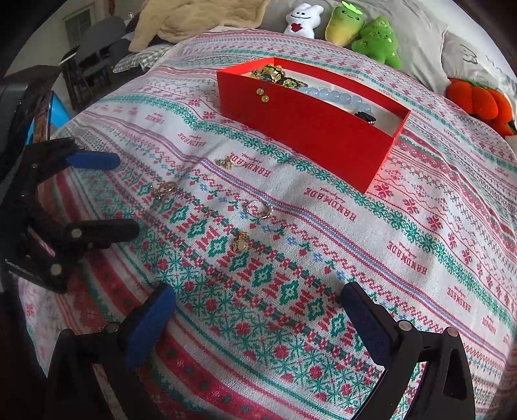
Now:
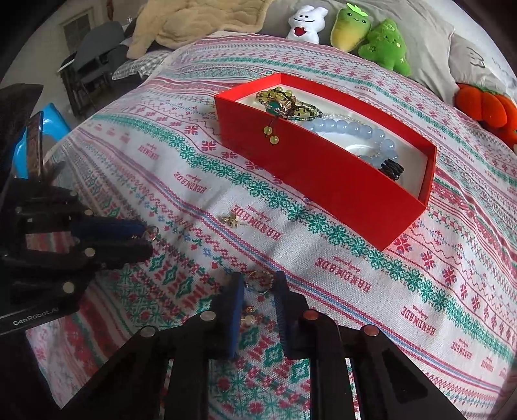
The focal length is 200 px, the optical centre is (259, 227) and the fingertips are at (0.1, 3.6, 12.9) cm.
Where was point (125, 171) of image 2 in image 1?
[133, 136]
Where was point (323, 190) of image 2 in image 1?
[307, 142]
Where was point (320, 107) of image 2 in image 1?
[307, 82]
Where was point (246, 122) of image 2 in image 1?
[241, 88]
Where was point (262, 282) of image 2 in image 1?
[254, 211]
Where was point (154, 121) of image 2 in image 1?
[161, 97]
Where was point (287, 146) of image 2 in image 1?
[276, 103]
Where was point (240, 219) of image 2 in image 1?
[235, 163]
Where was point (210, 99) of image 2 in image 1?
[211, 81]
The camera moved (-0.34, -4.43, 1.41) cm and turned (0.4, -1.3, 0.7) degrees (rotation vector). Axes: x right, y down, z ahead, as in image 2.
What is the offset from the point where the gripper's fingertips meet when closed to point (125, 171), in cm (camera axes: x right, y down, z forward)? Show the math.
Match in image 1: (133, 136)
Lens distortion: too large to triangulate
Estimated depth ≈ 16.7 cm
Right of the camera ≈ -13.9 cm
Down from the camera ≈ -5.8 cm
From the fingertips = (right, down, depth) - fingertips = (-13.9, -5.8, 16.7) - (0.1, 3.6, 12.9) = (-14.0, -9.4, 3.8) cm
Between the fingers? no
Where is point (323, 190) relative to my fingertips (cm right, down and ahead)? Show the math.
Match in image 1: (307, 142)
Lens distortion: too large to triangulate
Estimated depth ≈ 13.2 cm
Right of the camera ≈ 4.5 cm
Down from the camera ≈ -2.6 cm
From the fingertips = (right, down, depth) - fingertips = (4.5, -2.6, 13.2) - (0.1, 3.6, 12.9) = (4.4, -6.2, 0.3) cm
Between the fingers? no
